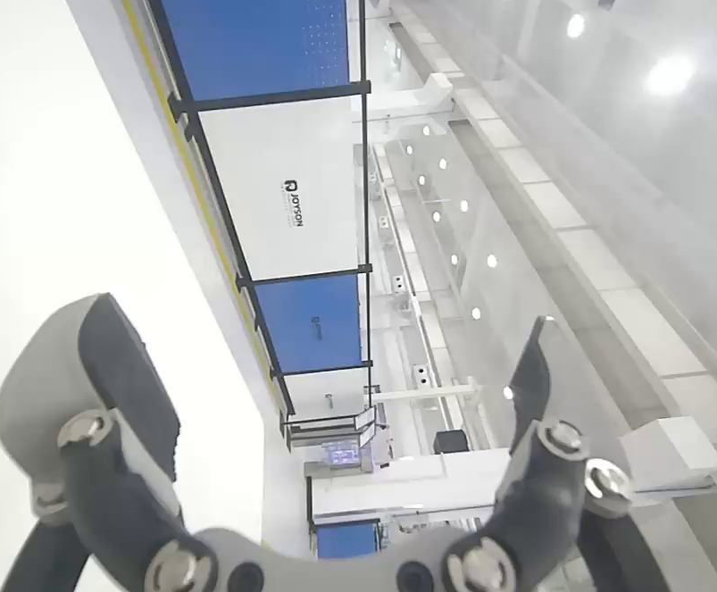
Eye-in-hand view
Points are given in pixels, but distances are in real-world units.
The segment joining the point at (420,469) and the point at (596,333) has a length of 8.5 ft.
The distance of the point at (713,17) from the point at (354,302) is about 13.1 ft.
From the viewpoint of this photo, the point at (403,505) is 15.6 ft away.
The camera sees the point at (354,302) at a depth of 10.3 ft.
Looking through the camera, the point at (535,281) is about 18.0 ft away.
